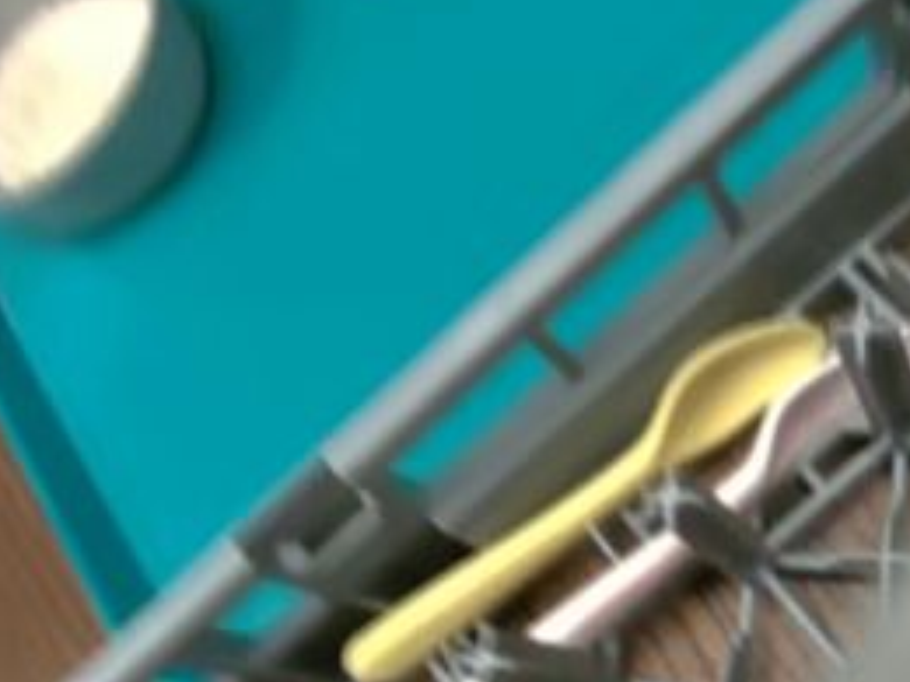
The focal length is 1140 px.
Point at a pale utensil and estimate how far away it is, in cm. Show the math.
Location: (743, 368)
Edges: (366, 680), (801, 322)
Apparent size = sqrt((801 - 366)**2 + (680 - 322)**2) = 563 px
True size ~ 15.3 cm
Depth = focal length * true size / apparent size = 1140 * 15.3 / 563 = 31.0 cm
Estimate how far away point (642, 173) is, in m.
0.24
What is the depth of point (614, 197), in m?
0.25
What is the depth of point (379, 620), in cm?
31.3
